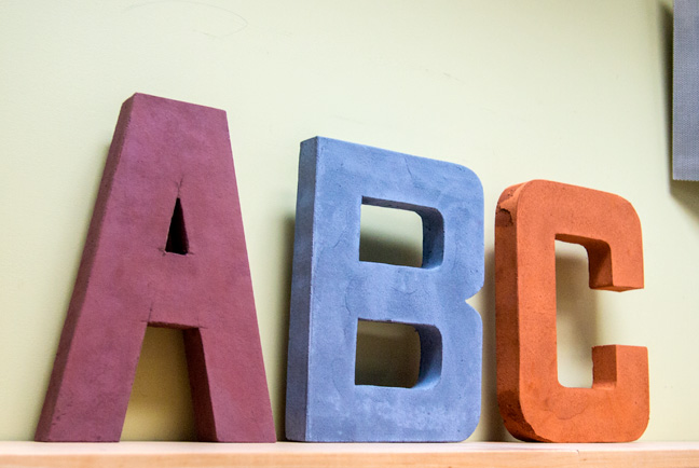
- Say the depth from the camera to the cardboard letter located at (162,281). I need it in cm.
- 68.3 centimetres
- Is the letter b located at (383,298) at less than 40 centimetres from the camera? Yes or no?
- no
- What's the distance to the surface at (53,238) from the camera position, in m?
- 0.695 metres
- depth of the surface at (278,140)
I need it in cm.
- 78.2 centimetres
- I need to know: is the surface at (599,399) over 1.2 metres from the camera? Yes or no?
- no
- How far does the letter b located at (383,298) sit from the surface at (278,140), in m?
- 0.132 metres
